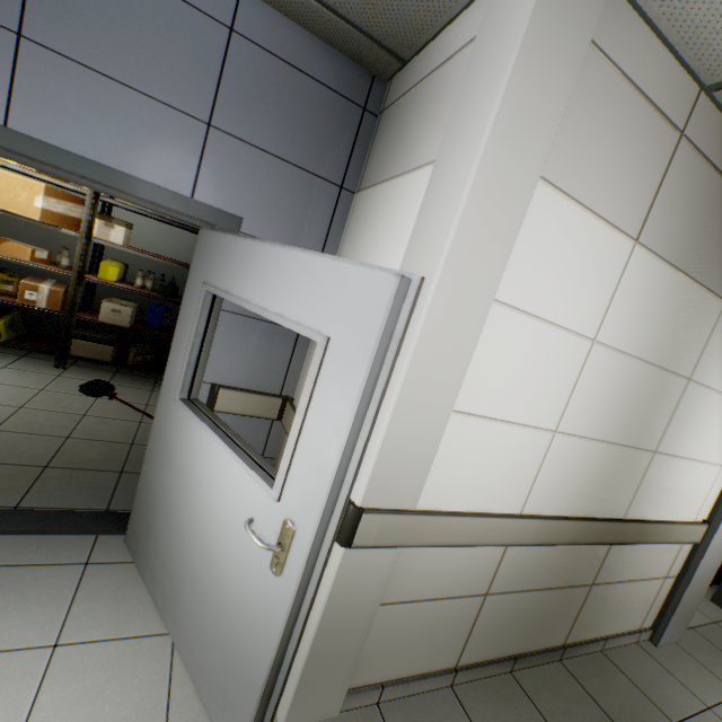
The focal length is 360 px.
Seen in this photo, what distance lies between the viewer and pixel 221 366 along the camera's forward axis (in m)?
2.36

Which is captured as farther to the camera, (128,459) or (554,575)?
(128,459)

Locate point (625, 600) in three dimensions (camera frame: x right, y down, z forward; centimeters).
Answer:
(201, 182, 274)

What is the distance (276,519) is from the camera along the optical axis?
141 cm

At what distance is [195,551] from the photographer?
5.78ft

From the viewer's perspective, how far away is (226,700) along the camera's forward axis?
151 centimetres

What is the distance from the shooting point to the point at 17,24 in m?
1.63

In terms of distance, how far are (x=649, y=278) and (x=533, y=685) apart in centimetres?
253

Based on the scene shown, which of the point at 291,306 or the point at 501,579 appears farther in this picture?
the point at 501,579

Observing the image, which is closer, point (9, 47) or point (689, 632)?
point (9, 47)

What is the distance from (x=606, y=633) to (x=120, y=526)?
3642 mm

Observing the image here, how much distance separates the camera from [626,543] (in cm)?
239

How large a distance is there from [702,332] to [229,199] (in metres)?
2.92

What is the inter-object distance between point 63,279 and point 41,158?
402cm

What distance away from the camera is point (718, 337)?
88.4 inches

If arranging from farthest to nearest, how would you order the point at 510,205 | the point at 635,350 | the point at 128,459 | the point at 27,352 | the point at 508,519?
the point at 27,352, the point at 128,459, the point at 635,350, the point at 508,519, the point at 510,205

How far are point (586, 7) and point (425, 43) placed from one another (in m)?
0.87

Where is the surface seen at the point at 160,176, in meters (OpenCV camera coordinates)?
(-1.09, -1.01, 1.97)

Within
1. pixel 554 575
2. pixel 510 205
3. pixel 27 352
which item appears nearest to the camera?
pixel 510 205

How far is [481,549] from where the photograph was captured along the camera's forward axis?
74.9 inches

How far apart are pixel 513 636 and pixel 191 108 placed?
143 inches

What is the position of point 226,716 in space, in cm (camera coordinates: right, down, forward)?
(-56, 148, 150)

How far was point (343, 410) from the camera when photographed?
1.24 meters
